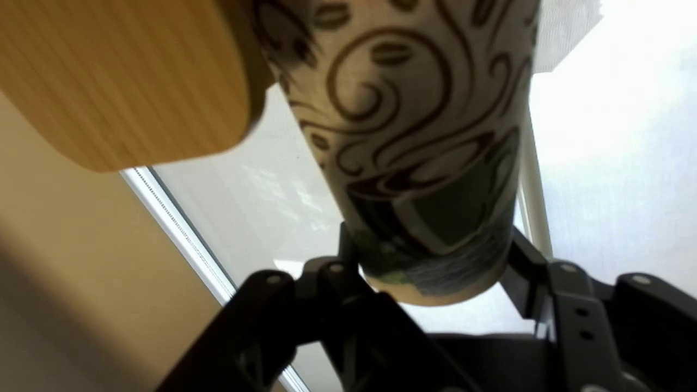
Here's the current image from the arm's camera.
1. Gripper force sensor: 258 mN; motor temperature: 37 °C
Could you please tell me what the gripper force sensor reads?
The gripper force sensor reads 258 mN.
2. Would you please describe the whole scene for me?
A black gripper holds a light-coloured cup decorated with brown swirls and coffee beans. Behind it are a bright window and a tan wall, with a wooden surface with a rounded corner at the upper left. The view is tilted and a little blurry.
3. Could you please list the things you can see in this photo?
I can see a patterned paper cup, a black gripper, a wooden surface with a rounded corner, a wall and a bright window.
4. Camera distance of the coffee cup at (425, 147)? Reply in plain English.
It's about 89 millimeters away.
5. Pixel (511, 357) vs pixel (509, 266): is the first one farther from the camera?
No.
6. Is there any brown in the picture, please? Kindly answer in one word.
Yes
